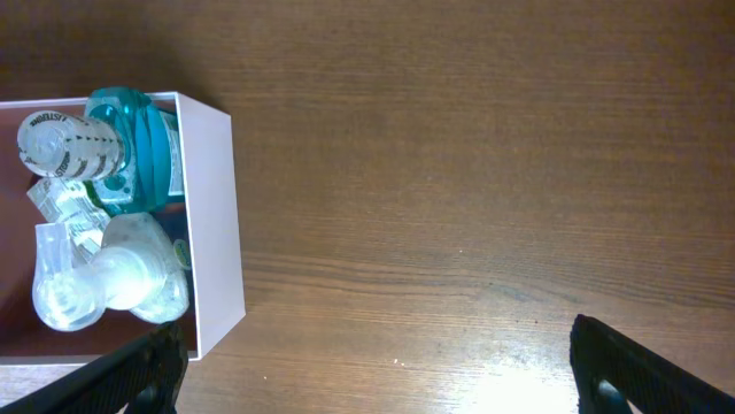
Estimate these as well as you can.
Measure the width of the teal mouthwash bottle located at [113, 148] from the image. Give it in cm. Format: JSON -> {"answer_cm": 8.3}
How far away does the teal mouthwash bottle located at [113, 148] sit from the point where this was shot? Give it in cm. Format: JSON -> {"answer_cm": 19.9}
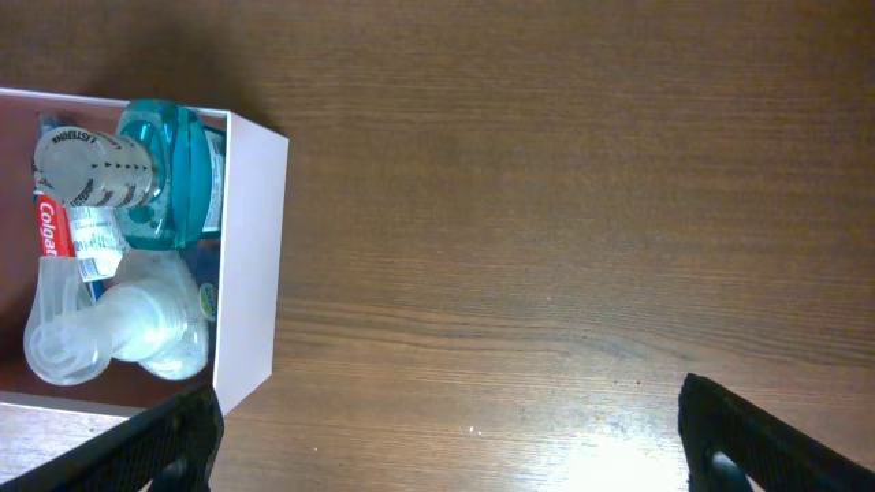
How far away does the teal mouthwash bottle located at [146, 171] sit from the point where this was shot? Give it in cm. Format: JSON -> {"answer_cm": 20.6}
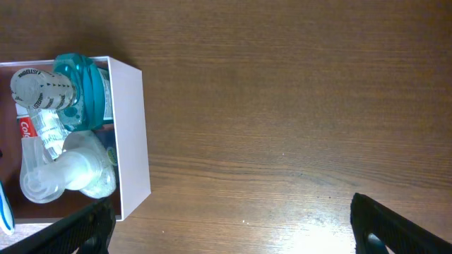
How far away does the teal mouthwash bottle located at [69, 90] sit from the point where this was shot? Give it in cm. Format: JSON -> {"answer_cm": 20.0}
